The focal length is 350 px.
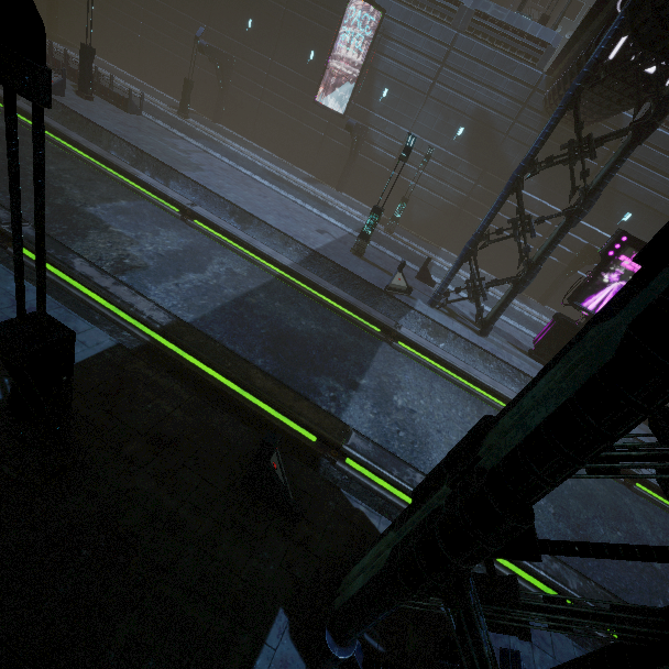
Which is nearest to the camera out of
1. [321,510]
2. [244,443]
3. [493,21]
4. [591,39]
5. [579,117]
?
[321,510]

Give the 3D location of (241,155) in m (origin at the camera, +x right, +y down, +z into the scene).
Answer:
(-6.35, -12.23, 23.97)

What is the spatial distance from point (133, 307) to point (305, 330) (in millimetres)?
5372

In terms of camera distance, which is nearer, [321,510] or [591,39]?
[321,510]

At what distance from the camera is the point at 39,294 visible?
10.4ft

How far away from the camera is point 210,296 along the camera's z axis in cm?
1149

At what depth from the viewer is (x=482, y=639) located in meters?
3.15

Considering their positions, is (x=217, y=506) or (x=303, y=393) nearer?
(x=217, y=506)

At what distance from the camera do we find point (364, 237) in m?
16.8

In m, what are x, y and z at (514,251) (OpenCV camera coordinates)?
(13.38, -6.18, 26.13)

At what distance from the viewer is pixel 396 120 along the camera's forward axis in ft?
83.2

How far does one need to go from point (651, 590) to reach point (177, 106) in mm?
37929

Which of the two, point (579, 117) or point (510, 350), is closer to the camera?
point (579, 117)

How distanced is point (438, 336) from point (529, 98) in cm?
1893

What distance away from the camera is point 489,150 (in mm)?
24208

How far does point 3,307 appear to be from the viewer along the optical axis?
6.56 meters

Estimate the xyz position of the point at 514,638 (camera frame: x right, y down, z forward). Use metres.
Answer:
(2.88, 4.86, 5.67)

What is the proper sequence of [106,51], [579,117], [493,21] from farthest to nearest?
[106,51]
[493,21]
[579,117]

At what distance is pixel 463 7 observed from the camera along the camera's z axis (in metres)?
21.8

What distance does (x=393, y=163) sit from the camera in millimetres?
26410

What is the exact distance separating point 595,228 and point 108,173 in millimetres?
28823

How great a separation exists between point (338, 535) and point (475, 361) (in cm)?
1091

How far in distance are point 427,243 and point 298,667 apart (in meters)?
25.8
